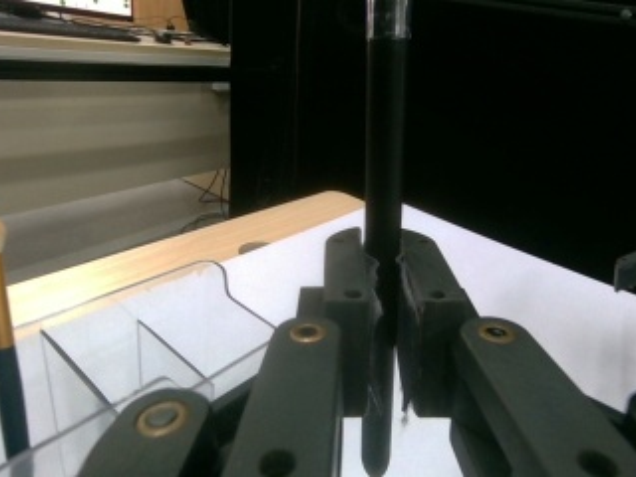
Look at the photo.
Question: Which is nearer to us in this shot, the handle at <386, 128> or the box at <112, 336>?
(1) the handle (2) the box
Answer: (1)

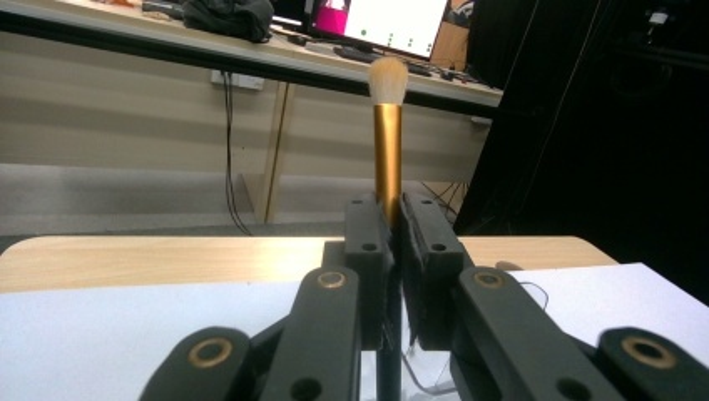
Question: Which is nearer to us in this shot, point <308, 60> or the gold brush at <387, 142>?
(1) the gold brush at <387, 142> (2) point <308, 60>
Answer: (1)

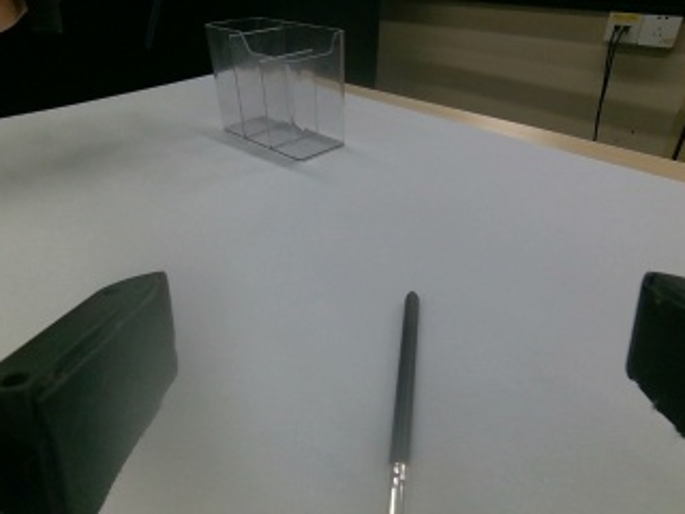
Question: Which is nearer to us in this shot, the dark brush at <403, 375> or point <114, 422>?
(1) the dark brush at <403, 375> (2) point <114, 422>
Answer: (2)

